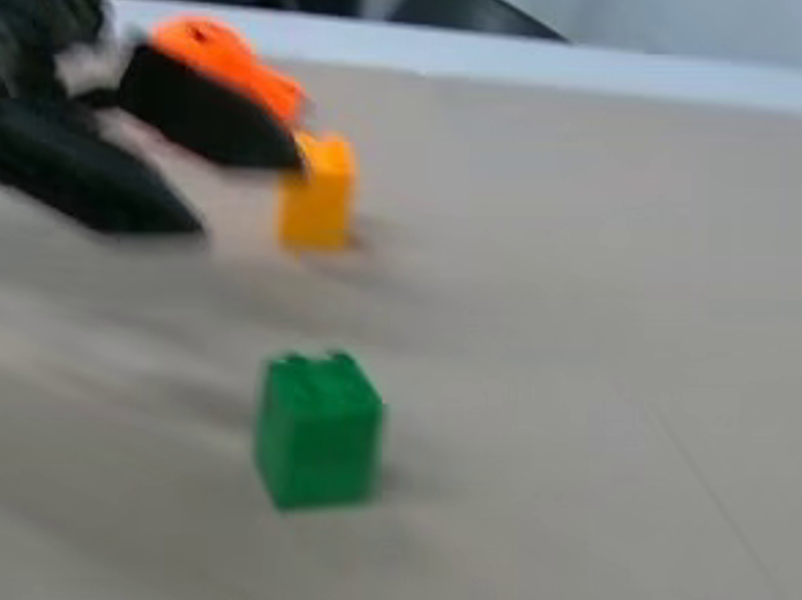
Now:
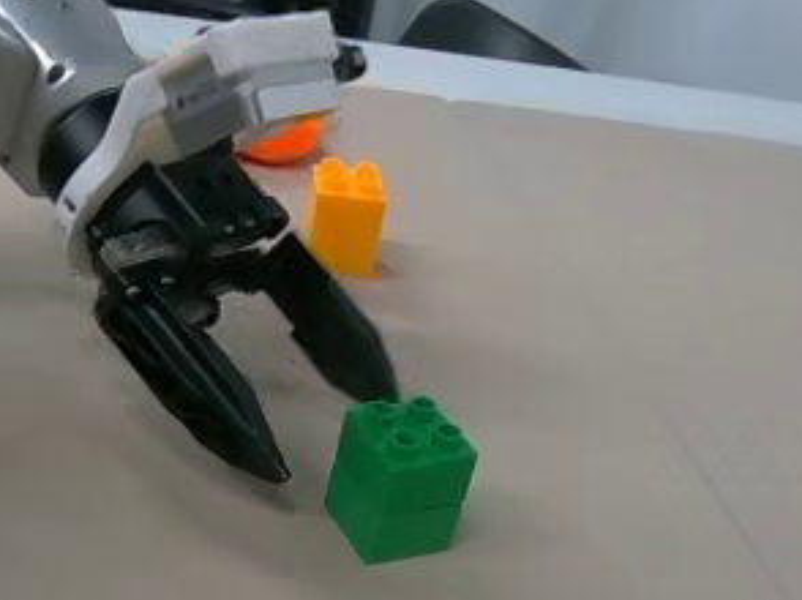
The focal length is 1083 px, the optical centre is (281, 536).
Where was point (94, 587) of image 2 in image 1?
[56, 554]
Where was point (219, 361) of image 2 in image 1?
moved
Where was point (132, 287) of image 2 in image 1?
moved
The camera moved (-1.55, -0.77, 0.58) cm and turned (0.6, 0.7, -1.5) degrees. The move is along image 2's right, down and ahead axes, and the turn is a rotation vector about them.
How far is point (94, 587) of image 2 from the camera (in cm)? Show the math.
Same point in image 1: (56, 554)
Lens distortion: small
With the camera's turn undone = (56, 554) rotated by (-0.6, -0.7, 1.5) degrees = (42, 559)
Shift in x = 42 - 94 = -52 px
Pixels from centre = 42 - 281 = -239 px
Depth = (focal length * move right - pixels from centre * move ahead) / shift = (1083 * (-1.55) - (-239) * 0.58) / (-52) = (-1678.65 - (-138.62)) / (-52) = -1540.03 / (-52) = 29.6 cm
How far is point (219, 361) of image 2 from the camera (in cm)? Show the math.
Same point in image 1: it moved, so can't triangulate
Estimated depth ~ 33.2 cm
